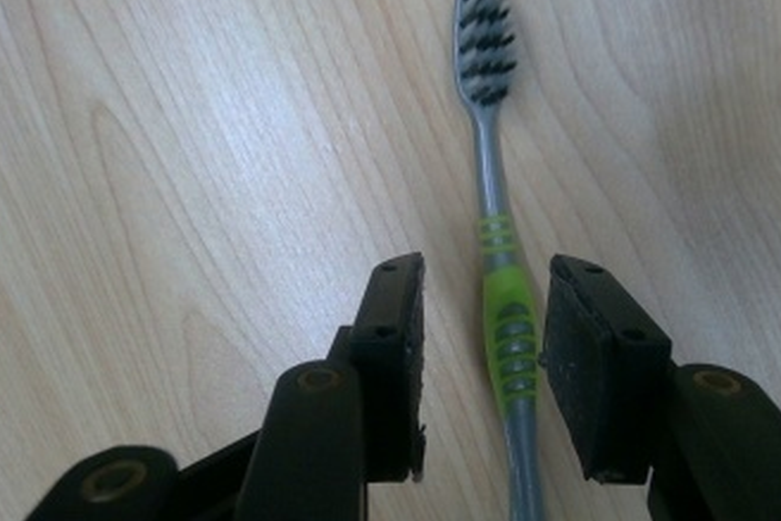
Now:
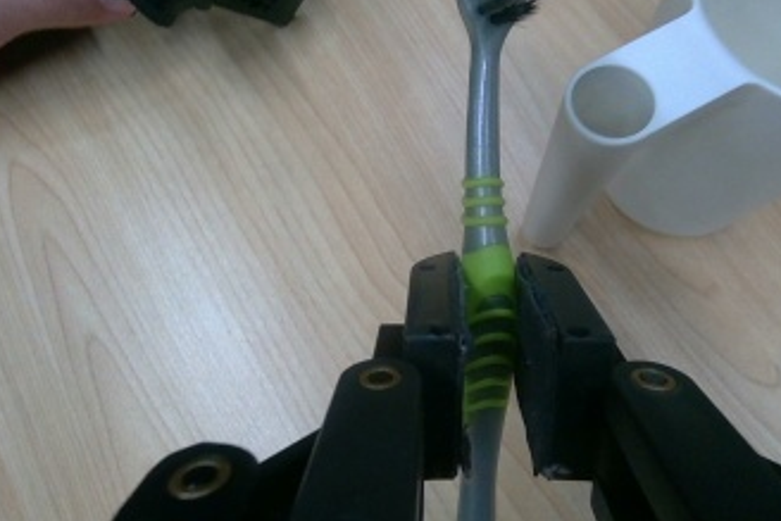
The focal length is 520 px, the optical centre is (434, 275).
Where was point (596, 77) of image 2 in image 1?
moved
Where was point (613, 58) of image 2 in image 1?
out of view
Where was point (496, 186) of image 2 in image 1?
moved
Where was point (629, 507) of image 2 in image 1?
on the gripper
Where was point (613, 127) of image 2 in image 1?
out of view
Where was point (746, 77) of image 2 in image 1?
out of view
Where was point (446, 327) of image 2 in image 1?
on the gripper
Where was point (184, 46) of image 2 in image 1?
out of view
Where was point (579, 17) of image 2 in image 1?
out of view
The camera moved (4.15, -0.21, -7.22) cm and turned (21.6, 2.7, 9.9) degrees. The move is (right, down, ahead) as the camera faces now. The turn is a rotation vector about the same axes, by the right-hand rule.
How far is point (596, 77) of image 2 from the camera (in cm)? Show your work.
Same point in image 1: it moved, so can't triangulate
Depth ≈ 12.4 cm
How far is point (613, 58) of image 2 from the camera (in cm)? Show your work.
Same point in image 1: out of view, so can't triangulate
Depth ≈ 12.2 cm
